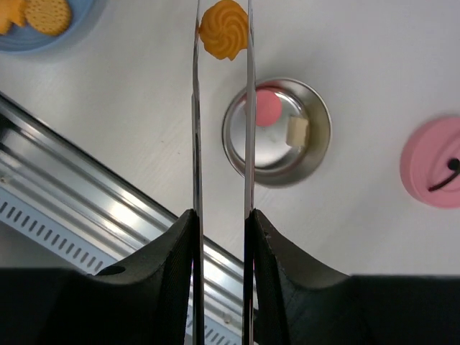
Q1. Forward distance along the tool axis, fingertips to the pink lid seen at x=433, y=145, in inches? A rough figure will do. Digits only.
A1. 7

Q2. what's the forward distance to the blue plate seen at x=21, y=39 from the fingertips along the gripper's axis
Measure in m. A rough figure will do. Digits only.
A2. 0.24

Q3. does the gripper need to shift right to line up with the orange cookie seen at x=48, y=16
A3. No.

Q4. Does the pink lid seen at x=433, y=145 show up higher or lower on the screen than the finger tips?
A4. Higher.

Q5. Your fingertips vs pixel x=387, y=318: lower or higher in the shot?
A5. Higher.

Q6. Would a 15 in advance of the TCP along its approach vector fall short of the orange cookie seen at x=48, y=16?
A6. No.

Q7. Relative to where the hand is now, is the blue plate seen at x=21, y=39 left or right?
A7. left

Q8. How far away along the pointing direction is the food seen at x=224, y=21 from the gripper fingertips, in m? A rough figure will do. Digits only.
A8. 0.13

